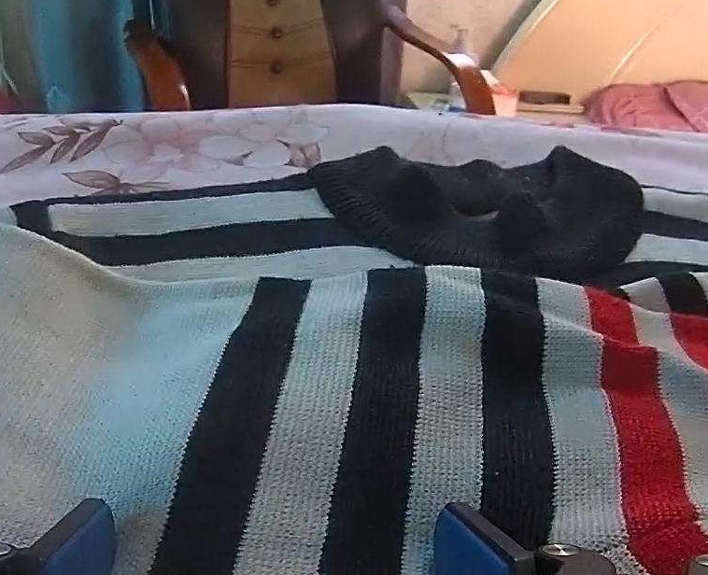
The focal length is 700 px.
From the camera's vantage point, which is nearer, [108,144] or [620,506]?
[620,506]

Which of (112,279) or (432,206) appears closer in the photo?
(112,279)

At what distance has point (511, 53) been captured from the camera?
1.555 meters

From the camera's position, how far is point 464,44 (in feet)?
5.107

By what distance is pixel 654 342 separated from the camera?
20.3 cm

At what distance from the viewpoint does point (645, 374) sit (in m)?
0.186

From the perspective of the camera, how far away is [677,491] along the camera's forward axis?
15.1 cm

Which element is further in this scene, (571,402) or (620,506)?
(571,402)

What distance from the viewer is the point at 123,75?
1.328 meters

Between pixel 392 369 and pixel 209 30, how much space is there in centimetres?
109.2

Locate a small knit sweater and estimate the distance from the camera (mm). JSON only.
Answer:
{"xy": [111, 396], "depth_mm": 173}

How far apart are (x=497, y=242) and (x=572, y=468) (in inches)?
4.96

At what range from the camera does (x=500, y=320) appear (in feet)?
0.638

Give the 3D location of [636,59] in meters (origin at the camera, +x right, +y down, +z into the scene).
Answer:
(0.711, -0.577, 1.583)

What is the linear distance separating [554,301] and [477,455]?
0.240ft

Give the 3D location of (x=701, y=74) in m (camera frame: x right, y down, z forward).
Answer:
(0.922, -0.573, 1.620)

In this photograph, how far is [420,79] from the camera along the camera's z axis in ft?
4.870
